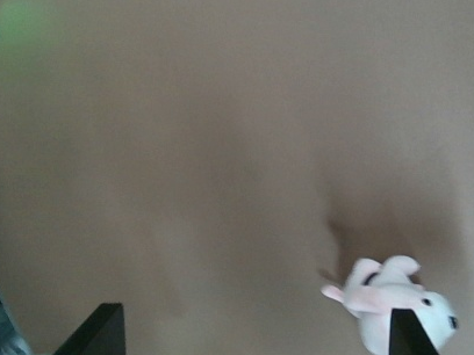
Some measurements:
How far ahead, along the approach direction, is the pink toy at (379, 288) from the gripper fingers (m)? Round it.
Approximately 0.38 meters.
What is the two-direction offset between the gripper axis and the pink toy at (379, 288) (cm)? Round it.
The alignment correction needed for the pink toy at (379, 288) in the gripper frame is 12 centimeters right and 12 centimeters down.
